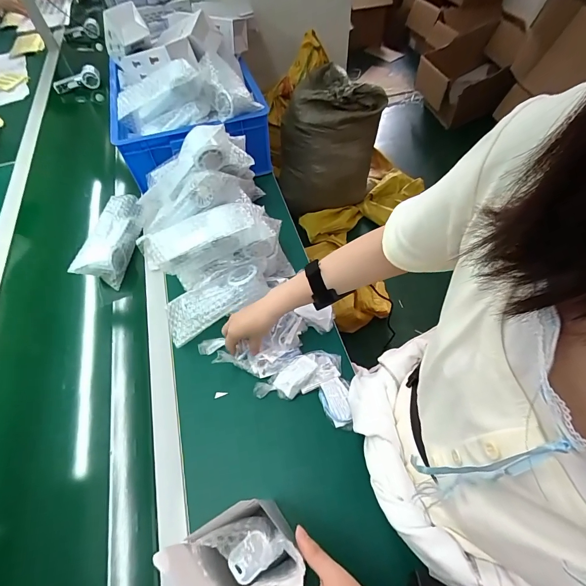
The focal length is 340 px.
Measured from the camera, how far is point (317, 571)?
30.4cm

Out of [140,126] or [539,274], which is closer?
[539,274]

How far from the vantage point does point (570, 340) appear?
0.618 feet

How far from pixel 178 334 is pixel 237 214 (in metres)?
0.23

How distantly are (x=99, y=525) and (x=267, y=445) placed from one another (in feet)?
2.00

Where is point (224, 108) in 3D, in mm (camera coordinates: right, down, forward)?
(-146, -395, 729)

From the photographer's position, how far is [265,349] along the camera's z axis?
0.59 m

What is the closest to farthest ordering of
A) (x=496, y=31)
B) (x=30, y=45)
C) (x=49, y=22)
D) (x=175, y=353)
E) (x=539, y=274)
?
(x=539, y=274) → (x=175, y=353) → (x=30, y=45) → (x=49, y=22) → (x=496, y=31)

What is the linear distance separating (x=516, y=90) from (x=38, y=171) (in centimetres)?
234.3

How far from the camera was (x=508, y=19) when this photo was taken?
2078 millimetres

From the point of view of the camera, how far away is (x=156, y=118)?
73.8 cm

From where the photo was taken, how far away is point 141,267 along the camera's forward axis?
0.74m

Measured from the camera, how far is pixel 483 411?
23.6 centimetres

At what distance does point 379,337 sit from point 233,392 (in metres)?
0.92

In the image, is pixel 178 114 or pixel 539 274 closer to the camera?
pixel 539 274

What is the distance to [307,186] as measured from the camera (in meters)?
1.64

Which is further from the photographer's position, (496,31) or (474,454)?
(496,31)

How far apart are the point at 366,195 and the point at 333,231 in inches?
12.74

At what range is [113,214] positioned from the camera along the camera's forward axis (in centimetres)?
73.8

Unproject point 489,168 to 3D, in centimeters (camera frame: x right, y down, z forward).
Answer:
(13.0, -8.2, 22.5)

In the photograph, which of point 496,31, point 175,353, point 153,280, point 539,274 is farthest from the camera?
point 496,31

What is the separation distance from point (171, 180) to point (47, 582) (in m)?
0.83

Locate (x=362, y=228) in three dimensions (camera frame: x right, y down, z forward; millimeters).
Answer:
(349, -322, 1712)
